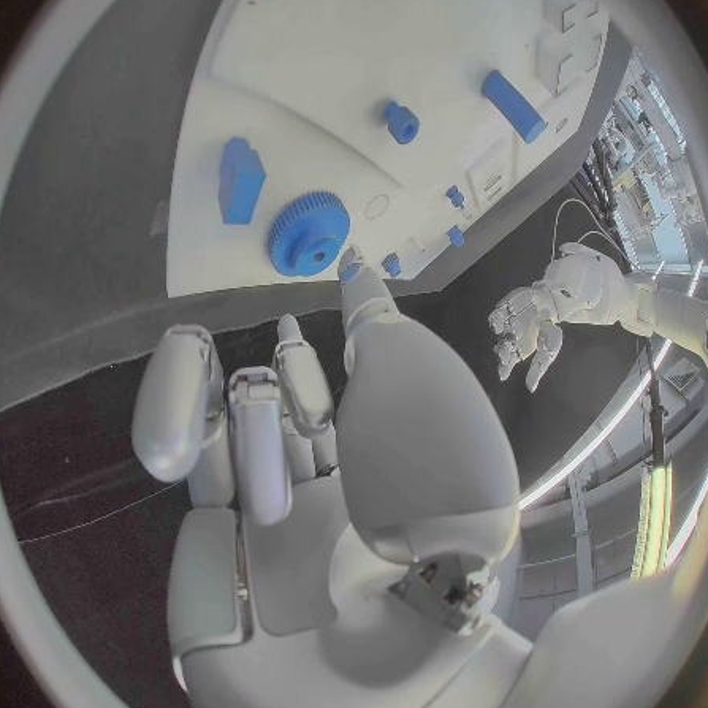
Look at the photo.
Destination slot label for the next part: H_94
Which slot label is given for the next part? The next part should go to slot H_94.
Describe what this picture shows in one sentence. A pale robotic hand reaches toward a white board holding several blue parts, including a large gear, while another robotic hand is visible on the right.
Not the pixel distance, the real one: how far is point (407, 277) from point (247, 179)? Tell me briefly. Approximately 36.6 cm.
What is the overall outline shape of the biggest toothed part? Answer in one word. Round
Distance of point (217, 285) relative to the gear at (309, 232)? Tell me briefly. 7.9 cm
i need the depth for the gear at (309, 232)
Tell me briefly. About 12.4 cm.
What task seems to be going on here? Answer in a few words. Handling parts on a board
